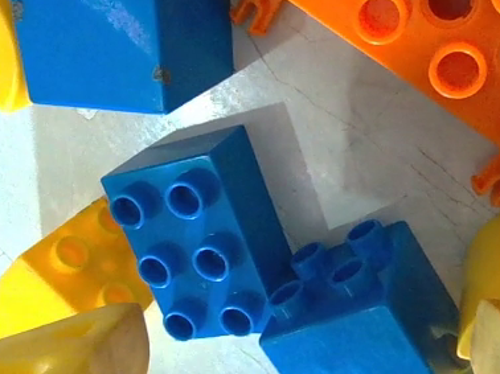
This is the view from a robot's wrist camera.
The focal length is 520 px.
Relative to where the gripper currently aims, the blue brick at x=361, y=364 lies 1.0 cm right and 1.4 cm down.
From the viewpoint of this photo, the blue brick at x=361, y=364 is 10.3 cm away.
